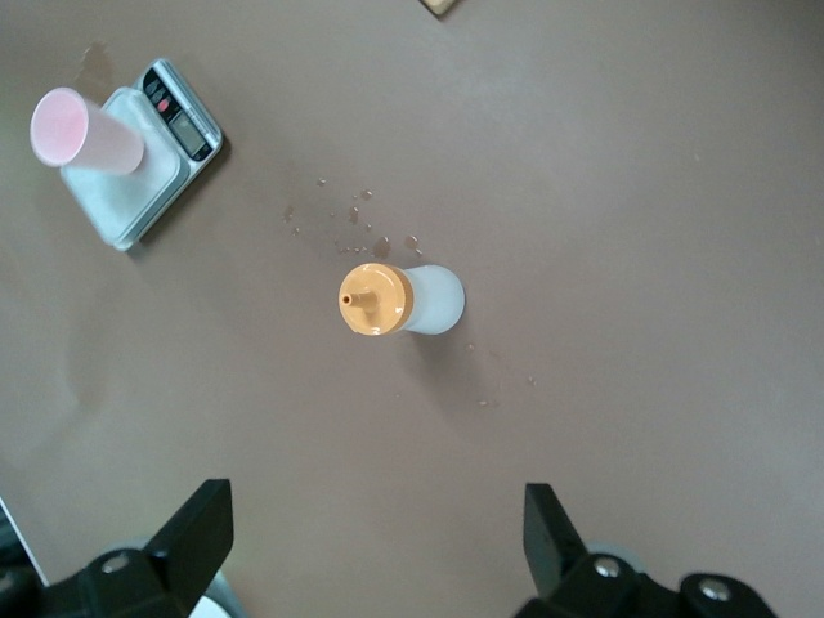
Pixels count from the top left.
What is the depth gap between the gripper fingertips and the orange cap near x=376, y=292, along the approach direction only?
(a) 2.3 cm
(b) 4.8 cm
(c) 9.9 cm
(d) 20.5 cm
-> (d) 20.5 cm
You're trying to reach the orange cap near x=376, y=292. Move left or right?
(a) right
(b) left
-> (b) left
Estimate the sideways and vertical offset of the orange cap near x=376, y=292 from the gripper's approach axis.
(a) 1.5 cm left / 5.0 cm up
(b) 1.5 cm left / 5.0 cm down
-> (a) 1.5 cm left / 5.0 cm up
